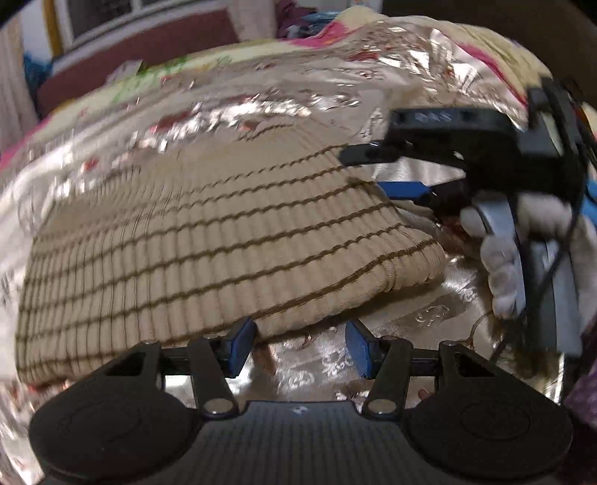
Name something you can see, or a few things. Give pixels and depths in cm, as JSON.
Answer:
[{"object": "shiny silver floral bedspread", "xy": [238, 97], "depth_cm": 44.5}]

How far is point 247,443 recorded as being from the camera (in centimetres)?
4.8

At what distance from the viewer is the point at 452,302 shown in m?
0.179

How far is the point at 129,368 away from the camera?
7.5 cm

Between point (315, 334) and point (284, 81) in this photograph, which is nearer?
point (315, 334)

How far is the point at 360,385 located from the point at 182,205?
0.189m

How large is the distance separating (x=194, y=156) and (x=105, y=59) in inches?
78.02

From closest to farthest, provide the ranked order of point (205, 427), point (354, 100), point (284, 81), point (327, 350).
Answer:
point (205, 427) < point (327, 350) < point (354, 100) < point (284, 81)

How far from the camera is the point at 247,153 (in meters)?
0.296

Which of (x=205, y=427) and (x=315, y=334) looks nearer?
(x=205, y=427)

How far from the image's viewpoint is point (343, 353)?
15.8 centimetres

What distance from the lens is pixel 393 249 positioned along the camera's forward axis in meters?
0.194

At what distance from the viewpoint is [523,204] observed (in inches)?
5.00

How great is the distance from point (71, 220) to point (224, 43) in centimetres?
192.4

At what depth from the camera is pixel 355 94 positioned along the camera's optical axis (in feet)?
1.366

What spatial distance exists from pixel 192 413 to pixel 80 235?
0.771 ft

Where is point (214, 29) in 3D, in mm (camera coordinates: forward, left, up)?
(1366, 592, 1595)

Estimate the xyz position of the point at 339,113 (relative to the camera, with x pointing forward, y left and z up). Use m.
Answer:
(0.376, -0.059, 0.220)
